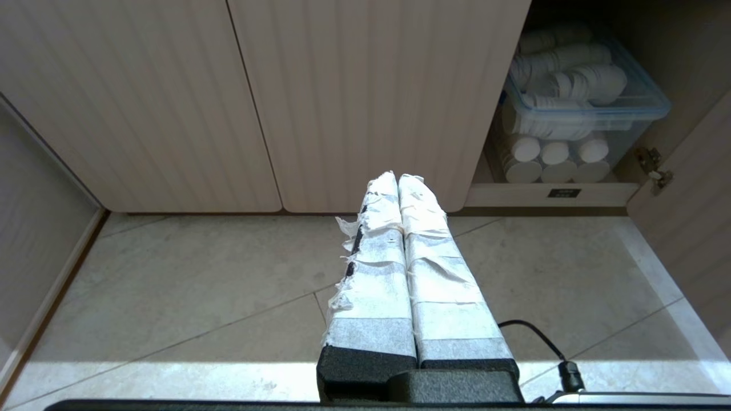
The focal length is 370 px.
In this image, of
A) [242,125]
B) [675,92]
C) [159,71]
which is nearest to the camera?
[159,71]

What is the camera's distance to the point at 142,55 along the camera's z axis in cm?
57.1

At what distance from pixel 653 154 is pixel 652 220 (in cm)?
14.7

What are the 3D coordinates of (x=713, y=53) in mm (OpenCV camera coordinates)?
(629, -290, 676)

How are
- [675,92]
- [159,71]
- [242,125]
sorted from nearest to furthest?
[159,71] → [242,125] → [675,92]

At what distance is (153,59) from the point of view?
57.6 centimetres

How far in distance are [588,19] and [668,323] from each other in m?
0.776

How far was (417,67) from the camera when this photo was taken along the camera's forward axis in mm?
592

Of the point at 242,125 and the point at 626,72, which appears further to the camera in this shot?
the point at 626,72

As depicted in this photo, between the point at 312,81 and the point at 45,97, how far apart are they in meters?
0.466

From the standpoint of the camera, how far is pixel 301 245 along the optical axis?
89.9cm

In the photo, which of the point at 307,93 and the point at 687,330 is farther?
the point at 687,330

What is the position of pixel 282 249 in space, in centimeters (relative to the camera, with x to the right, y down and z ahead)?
(-20.2, 8.8, 89.1)

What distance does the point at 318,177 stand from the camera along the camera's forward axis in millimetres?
798

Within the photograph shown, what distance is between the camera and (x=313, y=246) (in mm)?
897

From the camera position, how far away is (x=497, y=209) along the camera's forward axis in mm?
953

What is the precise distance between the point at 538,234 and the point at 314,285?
56.1cm

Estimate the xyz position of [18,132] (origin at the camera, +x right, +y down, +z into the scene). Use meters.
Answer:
(-0.674, -0.156, 0.713)

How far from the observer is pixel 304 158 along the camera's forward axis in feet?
2.469

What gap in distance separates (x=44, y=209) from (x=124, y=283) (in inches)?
8.67

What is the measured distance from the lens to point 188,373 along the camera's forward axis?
2.325 ft

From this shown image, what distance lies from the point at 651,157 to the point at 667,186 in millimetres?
78
